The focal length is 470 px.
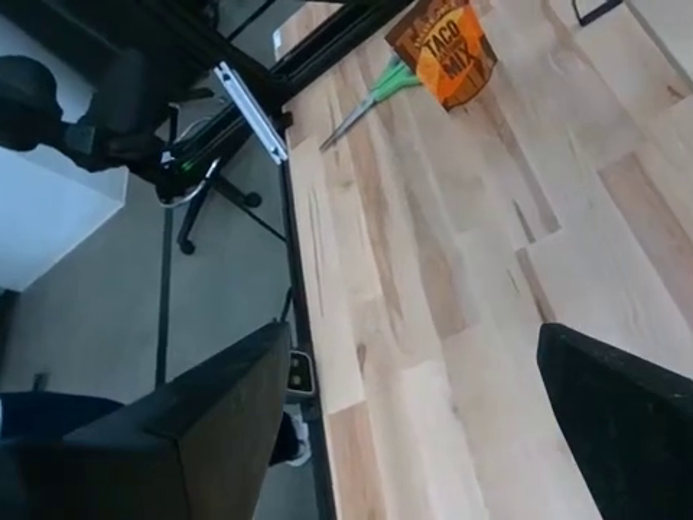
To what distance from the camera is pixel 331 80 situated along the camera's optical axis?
654mm

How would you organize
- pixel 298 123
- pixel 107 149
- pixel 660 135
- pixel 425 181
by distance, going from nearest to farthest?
pixel 660 135
pixel 425 181
pixel 298 123
pixel 107 149

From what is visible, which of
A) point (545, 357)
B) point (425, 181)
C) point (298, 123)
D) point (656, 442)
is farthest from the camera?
point (298, 123)

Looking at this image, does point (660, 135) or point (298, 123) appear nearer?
point (660, 135)

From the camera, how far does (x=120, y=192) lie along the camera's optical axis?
9.332 ft

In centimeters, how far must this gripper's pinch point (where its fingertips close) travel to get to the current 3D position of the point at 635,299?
28.8

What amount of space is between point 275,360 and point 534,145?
395mm

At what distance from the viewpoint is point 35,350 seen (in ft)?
9.281

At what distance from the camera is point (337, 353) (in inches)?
18.81

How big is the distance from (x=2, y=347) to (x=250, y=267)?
2.419 m

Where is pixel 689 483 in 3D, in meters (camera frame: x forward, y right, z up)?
(0.060, 0.046, -0.030)

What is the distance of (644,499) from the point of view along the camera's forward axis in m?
0.069

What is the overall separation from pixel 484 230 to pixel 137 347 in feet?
6.720

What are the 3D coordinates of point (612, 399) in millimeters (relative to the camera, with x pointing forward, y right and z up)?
(76, 45, -23)

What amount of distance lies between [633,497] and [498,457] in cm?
30.4

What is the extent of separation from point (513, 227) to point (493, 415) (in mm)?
160

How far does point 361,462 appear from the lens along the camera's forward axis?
0.416 m

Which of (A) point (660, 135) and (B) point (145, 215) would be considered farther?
(B) point (145, 215)

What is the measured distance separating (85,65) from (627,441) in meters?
2.857

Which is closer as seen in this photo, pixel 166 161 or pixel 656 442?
pixel 656 442

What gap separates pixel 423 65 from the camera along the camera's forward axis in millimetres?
441

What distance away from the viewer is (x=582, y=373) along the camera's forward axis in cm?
8.5

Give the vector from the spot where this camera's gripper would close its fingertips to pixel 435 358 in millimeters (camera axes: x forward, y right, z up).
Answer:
(299, 62, -68)

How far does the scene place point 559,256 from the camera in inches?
14.53

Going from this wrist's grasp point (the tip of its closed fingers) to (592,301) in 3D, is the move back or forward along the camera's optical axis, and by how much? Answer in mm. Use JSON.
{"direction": "forward", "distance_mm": 233}

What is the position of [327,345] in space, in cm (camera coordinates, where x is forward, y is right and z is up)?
(49.0, -1.9, -9.0)

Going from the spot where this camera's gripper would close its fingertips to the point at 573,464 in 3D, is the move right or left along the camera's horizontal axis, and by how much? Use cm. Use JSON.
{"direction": "right", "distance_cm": 14.1}
